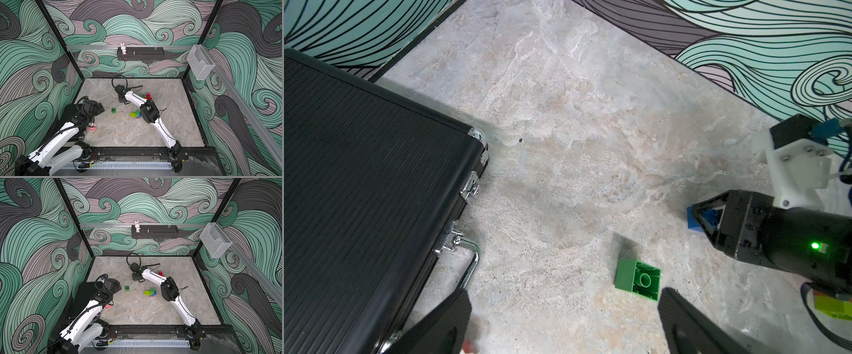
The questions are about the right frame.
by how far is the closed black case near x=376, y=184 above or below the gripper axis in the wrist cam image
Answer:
0.009 m up.
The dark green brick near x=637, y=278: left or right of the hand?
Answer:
Right!
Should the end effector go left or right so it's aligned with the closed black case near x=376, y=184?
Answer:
Pretty sure it's left.
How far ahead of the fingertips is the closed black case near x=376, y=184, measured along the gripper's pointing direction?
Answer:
It's 0.089 m.
